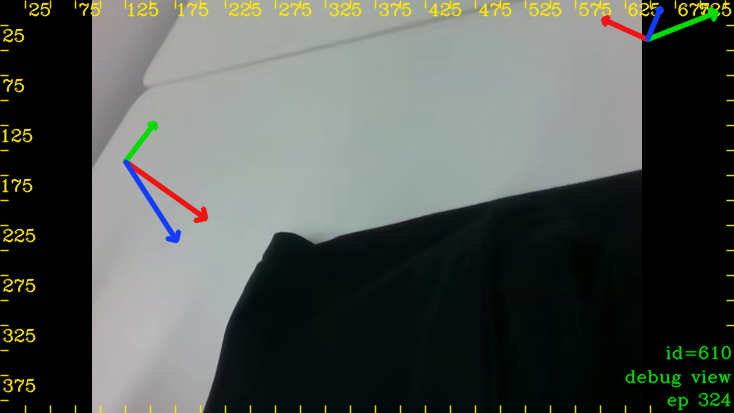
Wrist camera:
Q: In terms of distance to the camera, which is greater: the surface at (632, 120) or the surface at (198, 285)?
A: the surface at (198, 285)
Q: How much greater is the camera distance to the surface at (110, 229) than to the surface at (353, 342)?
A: 27.0 centimetres
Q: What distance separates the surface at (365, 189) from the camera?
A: 38.4 centimetres
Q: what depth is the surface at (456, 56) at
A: 39.8 centimetres
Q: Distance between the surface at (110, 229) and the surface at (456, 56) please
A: 35.6 centimetres
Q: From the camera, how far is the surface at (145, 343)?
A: 44.4 centimetres
